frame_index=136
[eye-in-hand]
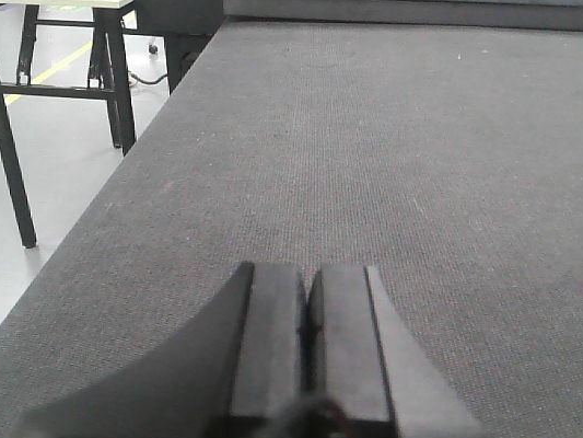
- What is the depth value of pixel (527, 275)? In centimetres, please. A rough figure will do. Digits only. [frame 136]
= 34
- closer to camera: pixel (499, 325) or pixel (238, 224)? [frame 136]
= pixel (499, 325)
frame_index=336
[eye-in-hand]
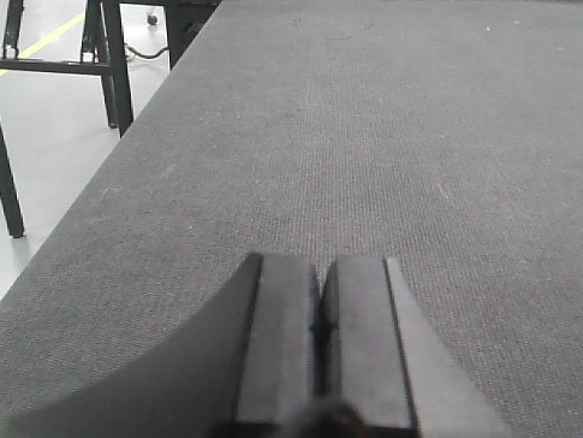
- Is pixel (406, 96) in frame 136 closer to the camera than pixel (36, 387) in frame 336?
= no
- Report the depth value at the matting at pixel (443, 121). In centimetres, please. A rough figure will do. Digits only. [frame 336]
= 51
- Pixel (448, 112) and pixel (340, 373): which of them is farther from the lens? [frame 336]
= pixel (448, 112)
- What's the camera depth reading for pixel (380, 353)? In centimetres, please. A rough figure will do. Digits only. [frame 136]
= 9
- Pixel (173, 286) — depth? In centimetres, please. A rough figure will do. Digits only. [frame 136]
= 32
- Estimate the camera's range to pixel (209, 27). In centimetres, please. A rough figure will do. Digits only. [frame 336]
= 80
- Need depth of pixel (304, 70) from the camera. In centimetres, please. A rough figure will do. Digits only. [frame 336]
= 63
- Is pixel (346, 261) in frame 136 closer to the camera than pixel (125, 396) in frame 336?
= no
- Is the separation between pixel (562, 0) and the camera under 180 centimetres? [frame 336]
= yes
